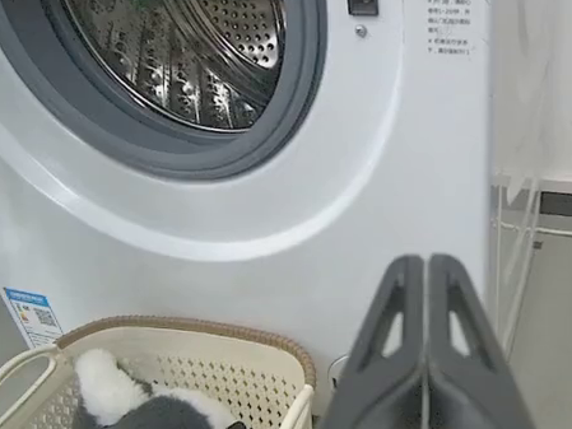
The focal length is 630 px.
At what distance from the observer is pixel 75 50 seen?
0.677 m

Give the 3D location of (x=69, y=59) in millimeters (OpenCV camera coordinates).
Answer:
(-208, -152, 669)

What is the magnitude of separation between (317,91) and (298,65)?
0.024m

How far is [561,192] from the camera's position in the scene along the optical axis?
983mm

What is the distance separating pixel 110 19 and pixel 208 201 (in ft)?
0.781

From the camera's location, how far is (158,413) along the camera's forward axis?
62.2 cm

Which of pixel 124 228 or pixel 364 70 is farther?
pixel 124 228

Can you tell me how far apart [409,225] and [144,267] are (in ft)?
1.007

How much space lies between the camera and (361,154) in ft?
1.686

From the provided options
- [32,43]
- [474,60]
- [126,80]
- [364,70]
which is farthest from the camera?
[126,80]

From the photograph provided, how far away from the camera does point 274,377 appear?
0.655 metres

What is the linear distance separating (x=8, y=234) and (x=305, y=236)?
37.9 centimetres

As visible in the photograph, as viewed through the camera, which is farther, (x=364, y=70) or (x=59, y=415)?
(x=59, y=415)

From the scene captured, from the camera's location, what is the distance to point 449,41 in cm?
41.6

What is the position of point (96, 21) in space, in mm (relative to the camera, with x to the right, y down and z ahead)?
(-194, -202, 710)

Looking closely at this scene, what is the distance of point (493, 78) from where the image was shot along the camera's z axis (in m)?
0.418

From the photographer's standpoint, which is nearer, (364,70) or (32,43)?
(364,70)

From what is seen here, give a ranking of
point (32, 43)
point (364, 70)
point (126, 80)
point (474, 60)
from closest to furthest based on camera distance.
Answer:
point (474, 60)
point (364, 70)
point (32, 43)
point (126, 80)

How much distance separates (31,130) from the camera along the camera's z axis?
2.249 ft

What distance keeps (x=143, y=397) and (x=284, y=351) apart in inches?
5.75

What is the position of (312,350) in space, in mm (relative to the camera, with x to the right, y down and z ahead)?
(27, 138, 640)

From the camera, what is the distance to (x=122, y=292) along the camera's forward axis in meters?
0.729

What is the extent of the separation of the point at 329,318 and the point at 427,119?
0.238m
